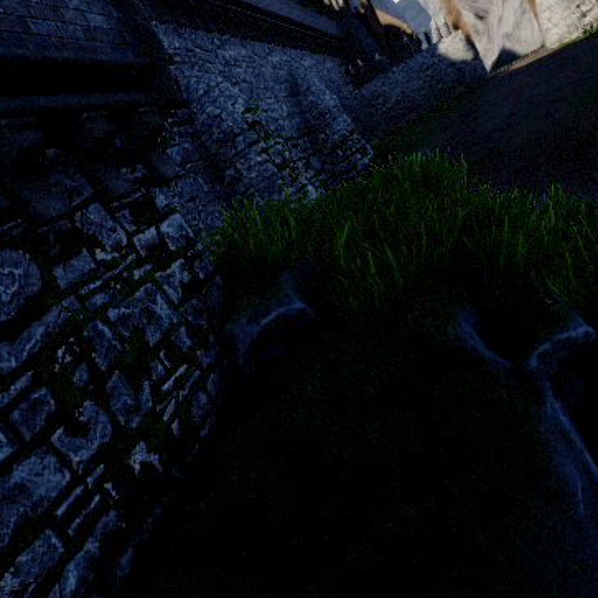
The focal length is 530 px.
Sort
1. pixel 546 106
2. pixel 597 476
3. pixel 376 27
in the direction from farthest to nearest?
1. pixel 376 27
2. pixel 546 106
3. pixel 597 476

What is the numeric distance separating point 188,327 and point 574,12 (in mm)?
28864

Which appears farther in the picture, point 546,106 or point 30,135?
point 546,106

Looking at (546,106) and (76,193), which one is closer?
(76,193)

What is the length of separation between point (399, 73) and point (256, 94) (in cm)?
1360

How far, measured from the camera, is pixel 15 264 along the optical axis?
4.28 m

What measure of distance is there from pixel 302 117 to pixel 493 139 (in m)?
9.17

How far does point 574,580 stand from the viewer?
2.90 metres

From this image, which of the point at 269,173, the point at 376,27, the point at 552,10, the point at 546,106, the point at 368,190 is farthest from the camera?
the point at 376,27

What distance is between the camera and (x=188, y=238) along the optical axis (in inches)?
256

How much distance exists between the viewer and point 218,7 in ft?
57.7

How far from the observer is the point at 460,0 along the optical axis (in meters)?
63.6

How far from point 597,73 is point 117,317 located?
17223 millimetres

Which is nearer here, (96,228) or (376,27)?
(96,228)

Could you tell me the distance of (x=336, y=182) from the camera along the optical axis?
23.2m

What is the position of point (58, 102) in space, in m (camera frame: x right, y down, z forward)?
(-2.14, -1.77, 4.77)

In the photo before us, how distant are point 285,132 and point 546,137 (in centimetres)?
955

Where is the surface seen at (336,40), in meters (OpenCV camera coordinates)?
(2.66, -17.54, 34.90)

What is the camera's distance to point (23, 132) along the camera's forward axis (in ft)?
14.4

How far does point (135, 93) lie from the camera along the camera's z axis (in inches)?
234

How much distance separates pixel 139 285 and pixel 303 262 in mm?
2235

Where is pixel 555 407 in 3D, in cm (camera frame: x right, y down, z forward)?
(202, 84, 406)

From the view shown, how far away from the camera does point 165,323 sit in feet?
18.2
